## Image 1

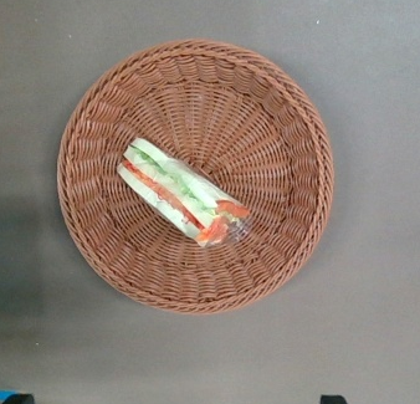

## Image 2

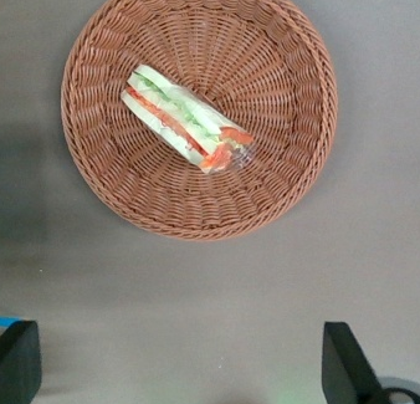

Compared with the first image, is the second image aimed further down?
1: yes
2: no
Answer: 1
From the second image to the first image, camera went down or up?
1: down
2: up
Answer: 2
